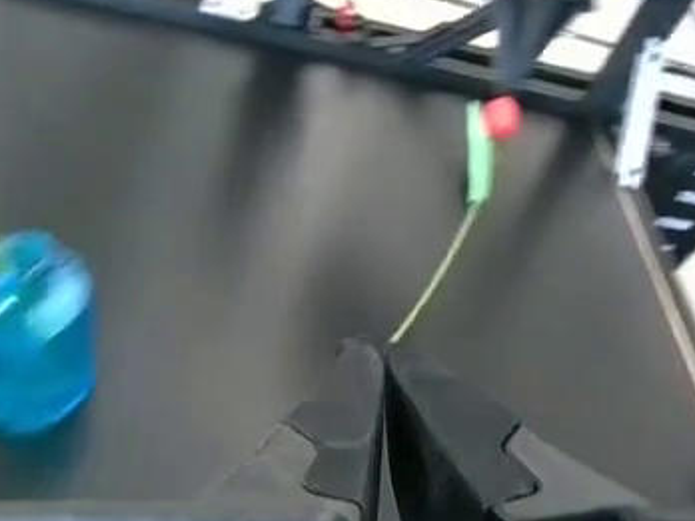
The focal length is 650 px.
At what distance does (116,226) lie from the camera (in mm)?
451

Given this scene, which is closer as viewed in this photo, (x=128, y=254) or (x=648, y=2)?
(x=128, y=254)

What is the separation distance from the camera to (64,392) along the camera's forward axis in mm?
331

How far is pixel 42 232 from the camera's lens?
1.411 ft

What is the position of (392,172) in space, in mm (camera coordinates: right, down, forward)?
(39, -77, 572)

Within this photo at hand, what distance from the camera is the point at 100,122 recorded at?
517 millimetres

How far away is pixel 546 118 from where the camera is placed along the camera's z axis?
70.2 cm

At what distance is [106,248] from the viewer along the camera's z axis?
0.437 m

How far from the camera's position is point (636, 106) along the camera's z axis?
664 mm

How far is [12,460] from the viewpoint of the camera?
330 mm

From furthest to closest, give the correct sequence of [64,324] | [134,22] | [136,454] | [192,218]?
[134,22], [192,218], [136,454], [64,324]

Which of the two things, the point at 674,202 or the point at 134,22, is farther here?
the point at 674,202

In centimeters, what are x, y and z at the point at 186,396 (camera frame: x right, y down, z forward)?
(-9.6, 8.0, 38.1)

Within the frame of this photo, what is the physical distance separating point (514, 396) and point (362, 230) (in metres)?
0.169

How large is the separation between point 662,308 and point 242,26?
1.548 ft

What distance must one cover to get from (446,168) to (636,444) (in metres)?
0.278

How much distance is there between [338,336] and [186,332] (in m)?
0.101

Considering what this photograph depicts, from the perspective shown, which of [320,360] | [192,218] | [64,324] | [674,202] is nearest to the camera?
[64,324]

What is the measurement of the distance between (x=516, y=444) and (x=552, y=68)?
29.19 inches

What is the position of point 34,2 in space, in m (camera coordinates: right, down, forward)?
(-0.298, -0.245, 0.600)

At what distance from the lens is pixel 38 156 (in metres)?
0.475

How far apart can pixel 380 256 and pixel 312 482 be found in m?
0.441

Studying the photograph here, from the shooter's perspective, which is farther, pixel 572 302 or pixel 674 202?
pixel 674 202
